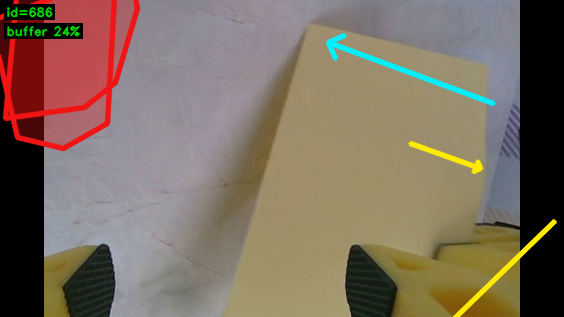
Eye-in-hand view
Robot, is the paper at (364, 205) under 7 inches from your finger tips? yes
